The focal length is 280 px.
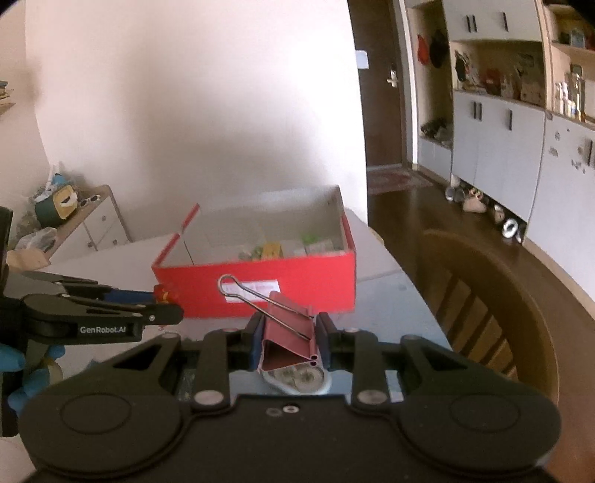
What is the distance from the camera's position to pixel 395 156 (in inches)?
113.66

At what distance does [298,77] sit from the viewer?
103.3cm

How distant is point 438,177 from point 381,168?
69.8 cm

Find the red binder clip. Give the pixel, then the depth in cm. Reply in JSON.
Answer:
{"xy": [288, 334], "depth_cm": 13.9}

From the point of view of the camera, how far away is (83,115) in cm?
93.0

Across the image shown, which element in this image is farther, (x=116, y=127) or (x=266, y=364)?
(x=116, y=127)

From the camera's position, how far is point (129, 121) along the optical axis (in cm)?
101.2

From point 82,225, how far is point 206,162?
24.90 inches

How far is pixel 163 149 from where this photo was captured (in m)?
1.121

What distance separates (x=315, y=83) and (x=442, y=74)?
2161mm

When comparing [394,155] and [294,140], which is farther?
[394,155]

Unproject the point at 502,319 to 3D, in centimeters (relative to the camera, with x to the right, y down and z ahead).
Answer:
(33.4, 10.5, 33.5)

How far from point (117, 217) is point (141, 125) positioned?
481 millimetres

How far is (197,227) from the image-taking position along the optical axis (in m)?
0.514

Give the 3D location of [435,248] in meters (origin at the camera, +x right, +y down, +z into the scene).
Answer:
(0.278, -0.011, 0.487)

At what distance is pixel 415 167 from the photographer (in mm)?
2777

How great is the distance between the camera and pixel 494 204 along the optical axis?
5.829 ft

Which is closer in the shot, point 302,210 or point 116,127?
point 302,210
